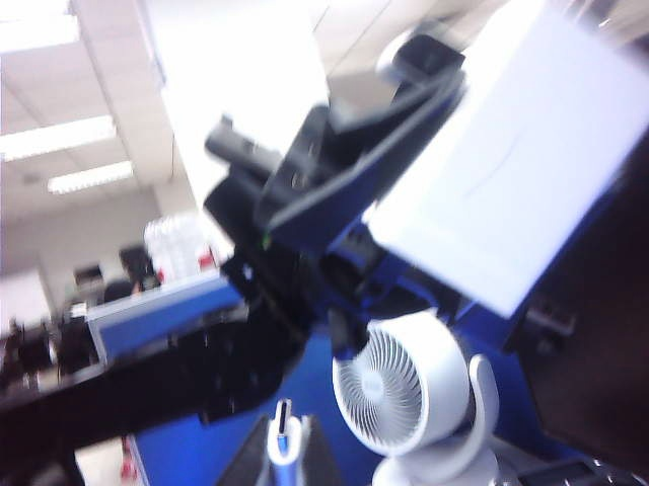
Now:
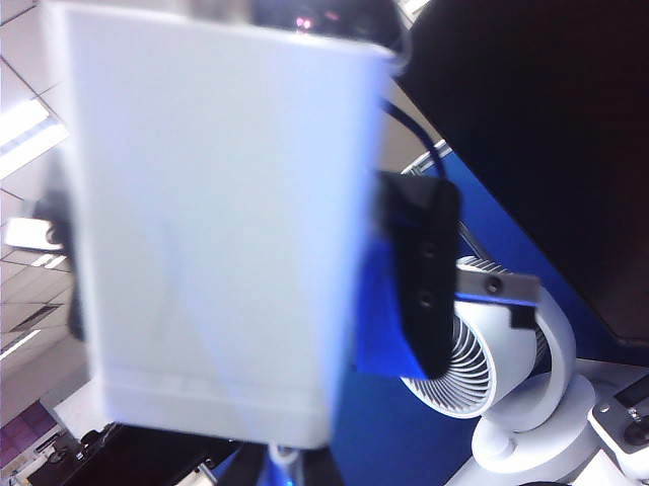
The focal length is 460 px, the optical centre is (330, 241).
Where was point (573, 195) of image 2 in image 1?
[558, 299]
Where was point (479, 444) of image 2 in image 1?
[380, 482]
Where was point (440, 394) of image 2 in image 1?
[368, 424]
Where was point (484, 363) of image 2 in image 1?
[418, 410]
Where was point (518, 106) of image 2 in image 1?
hidden
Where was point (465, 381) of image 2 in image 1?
[395, 420]
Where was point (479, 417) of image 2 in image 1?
[388, 456]
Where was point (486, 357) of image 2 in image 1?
[423, 405]
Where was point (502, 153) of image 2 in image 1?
hidden
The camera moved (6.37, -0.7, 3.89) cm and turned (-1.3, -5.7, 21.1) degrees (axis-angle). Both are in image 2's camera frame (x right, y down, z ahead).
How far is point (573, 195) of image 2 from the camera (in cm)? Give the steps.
In image 1: (558, 299)
Lens distortion: small
Without the rotation = (558, 299) rotated by (1.3, 5.7, -21.1) degrees = (621, 192)
Shift in x = 621 - 573 = 48 px
Pixels from centre = 621 - 330 = 291 px
Depth = (focal length * move right - pixels from centre * move ahead) / shift = (460 * 6.37 - 291 * 3.89) / 48 = (2930.2 - 1131.99) / 48 = 1798.21 / 48 = 37.5 cm
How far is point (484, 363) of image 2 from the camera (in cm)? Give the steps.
In image 1: (418, 410)
Lens distortion: small
Without the rotation = (418, 410) rotated by (1.3, 5.7, -21.1) degrees = (520, 351)
Shift in x = 520 - 484 = 36 px
Pixels from centre = 520 - 330 = 190 px
Depth = (focal length * move right - pixels from centre * move ahead) / shift = (460 * 6.37 - 190 * 3.89) / 36 = (2930.2 - 739.1) / 36 = 2191.1 / 36 = 60.9 cm
